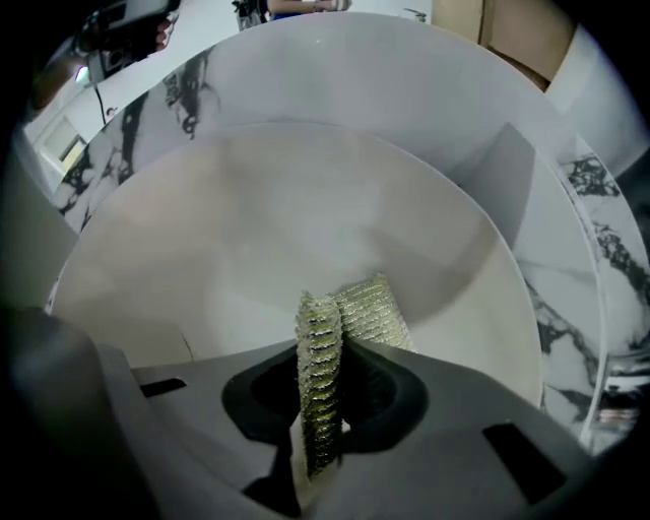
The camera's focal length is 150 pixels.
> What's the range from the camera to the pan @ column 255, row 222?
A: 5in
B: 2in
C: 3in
A
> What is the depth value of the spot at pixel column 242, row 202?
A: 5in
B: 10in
A
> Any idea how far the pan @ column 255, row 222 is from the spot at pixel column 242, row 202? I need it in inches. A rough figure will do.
1in.
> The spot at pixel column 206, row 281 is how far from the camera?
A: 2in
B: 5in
B
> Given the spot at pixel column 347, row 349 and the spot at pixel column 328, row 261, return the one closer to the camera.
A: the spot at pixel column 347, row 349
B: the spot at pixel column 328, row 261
A
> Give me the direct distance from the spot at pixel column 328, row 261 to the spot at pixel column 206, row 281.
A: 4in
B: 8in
A
